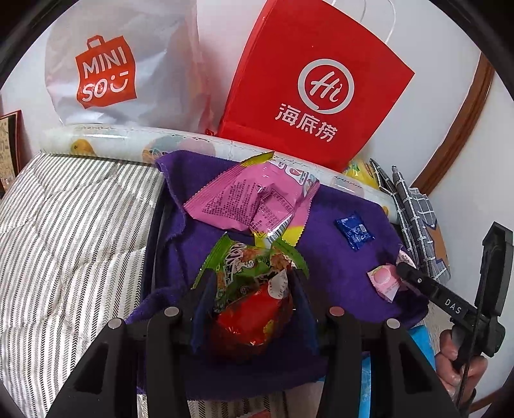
Query: Looking at this photo, is the purple cloth or the small blue packet at column 352, row 227 farther from where the picture was taken? Return JSON.
Result: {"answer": "small blue packet"}
Query: Along the viewing direction, how far away is the pale pink packet at column 259, row 195 in centimetres? Return JSON.
Result: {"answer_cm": 15.7}
Query: Does the pale pink packet at column 259, row 195 measure wider than 6.6 cm across? Return JSON.
Result: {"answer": true}
Query: What's the range from the camera to the red paper bag at column 316, row 83 in centimetres? Return JSON.
Result: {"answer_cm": 20.3}
Query: Give the 3D distance separating the pale pink packet at column 259, row 195 and the red paper bag at column 316, row 83. [centimetres] Return JSON.
Result: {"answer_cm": 18.7}
